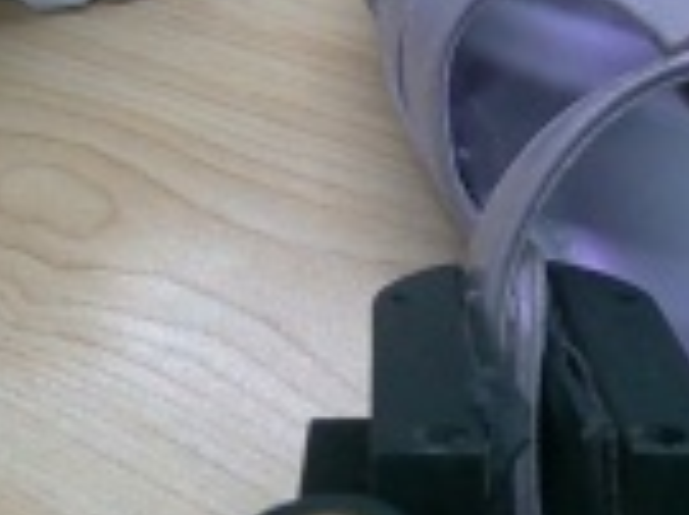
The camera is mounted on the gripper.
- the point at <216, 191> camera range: 0.183 m
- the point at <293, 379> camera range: 0.162 m
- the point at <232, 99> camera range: 0.193 m
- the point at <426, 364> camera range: 0.088 m
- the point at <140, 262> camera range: 0.178 m
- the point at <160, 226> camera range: 0.182 m
